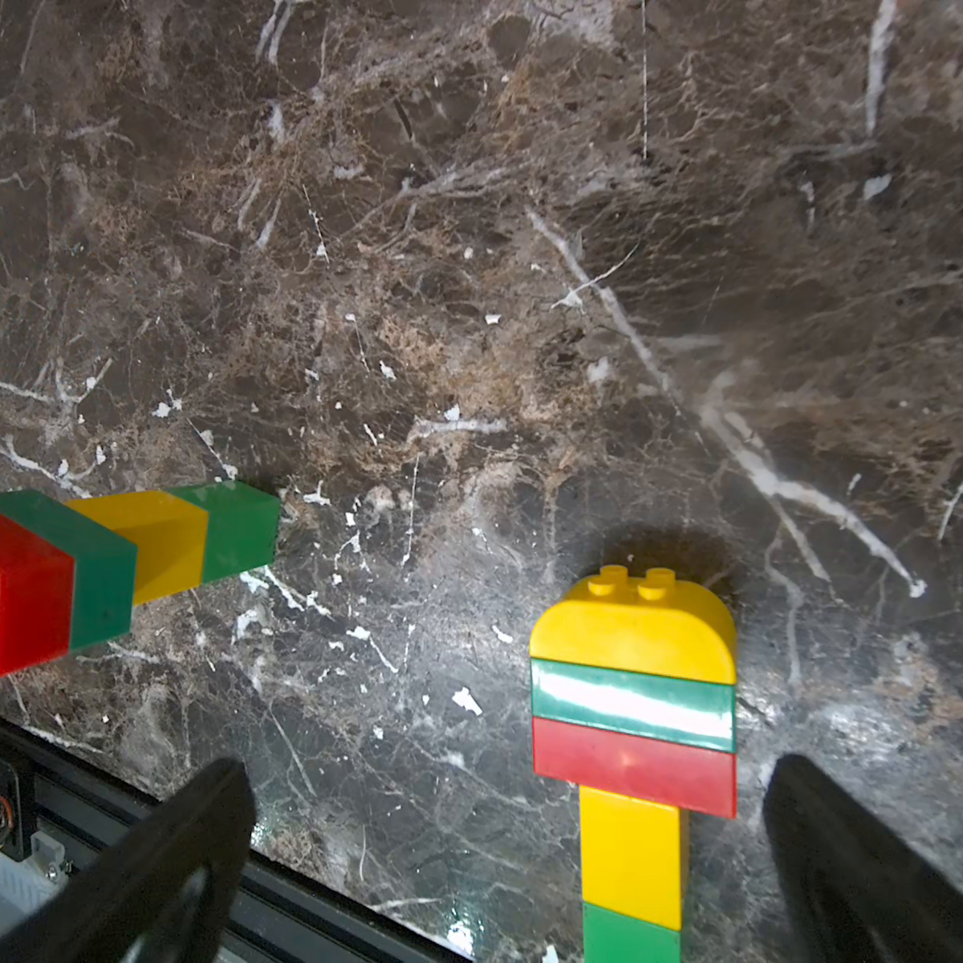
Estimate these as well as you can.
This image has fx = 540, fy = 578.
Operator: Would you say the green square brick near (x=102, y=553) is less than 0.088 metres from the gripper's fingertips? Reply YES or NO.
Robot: NO.
